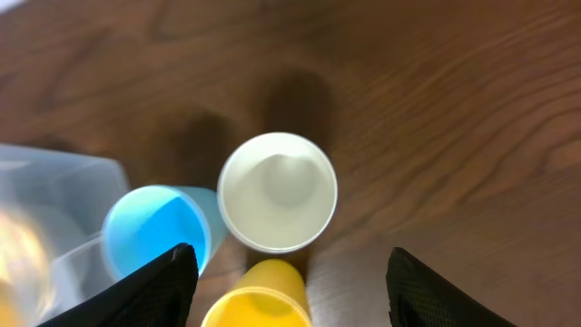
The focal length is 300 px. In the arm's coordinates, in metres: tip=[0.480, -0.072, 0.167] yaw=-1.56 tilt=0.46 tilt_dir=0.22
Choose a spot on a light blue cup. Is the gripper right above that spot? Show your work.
Light blue cup: at (164, 216)
Where the gripper would land: (303, 217)
Error right in the picture: about -0.127 m
Error up in the picture: about -0.012 m
Picture right, in the arm's axes = (cos(yaw), sin(yaw)) = (cos(-1.56), sin(-1.56)) = (0.011, -1.000)
Picture up, in the arm's axes = (-sin(yaw), cos(yaw)) = (1.000, 0.011)
Move = error right * picture right + error up * picture up = -0.127 * (0.011, -1.000) + (-0.012) * (1.000, 0.011) = (-0.013, 0.127) m
Goal = tip + move = (0.480, -0.072) + (-0.013, 0.127) = (0.467, 0.055) m
Length of the move = sqrt((-0.013)^2 + 0.127^2) = 0.128 m
Lined up (within 0.02 m)? 0.128 >= 0.02, so no
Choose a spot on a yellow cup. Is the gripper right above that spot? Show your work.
Yellow cup: at (249, 312)
Where the gripper would land: (303, 217)
Error right in the picture: about -0.052 m
Error up in the picture: about -0.097 m
Picture right, in the arm's axes = (cos(yaw), sin(yaw)) = (cos(-1.56), sin(-1.56)) = (0.011, -1.000)
Picture up, in the arm's axes = (-sin(yaw), cos(yaw)) = (1.000, 0.011)
Move = error right * picture right + error up * picture up = -0.052 * (0.011, -1.000) + (-0.097) * (1.000, 0.011) = (-0.098, 0.051) m
Goal = tip + move = (0.480, -0.072) + (-0.098, 0.051) = (0.382, -0.021) m
Length of the move = sqrt((-0.098)^2 + 0.051^2) = 0.110 m
Lined up (within 0.02 m)? 0.110 >= 0.02, so no
